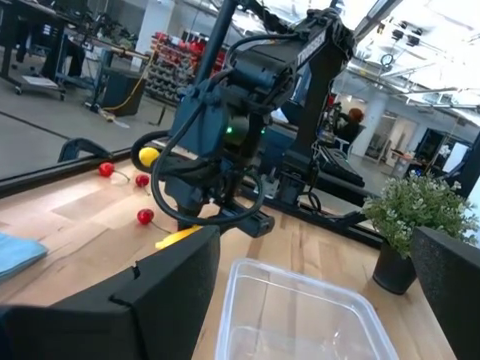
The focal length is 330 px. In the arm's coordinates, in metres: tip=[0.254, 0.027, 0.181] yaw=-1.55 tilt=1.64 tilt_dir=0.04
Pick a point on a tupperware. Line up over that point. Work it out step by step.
Tupperware: at (300, 310)
Where the gripper would land: below the image
Error right in the image ≈ 0.083 m
Error up in the image ≈ 0.242 m
Image right, in the arm's axes = (cos(yaw), sin(yaw)) = (cos(-1.55), sin(-1.55)) = (0.021, -1.000)
Image up, in the arm's axes = (-sin(yaw), cos(yaw)) = (1.000, 0.021)
Move = error right * image right + error up * image up = 0.083 * (0.021, -1.000) + 0.242 * (1.000, 0.021) = (0.244, -0.078) m
Goal = tip + move = (0.254, 0.027) + (0.244, -0.078) = (0.498, -0.051) m
Length of the move = sqrt(0.244^2 + (-0.078)^2) = 0.256 m
Lined up before moving (within 0.02 m)? 0.256 >= 0.02, so no
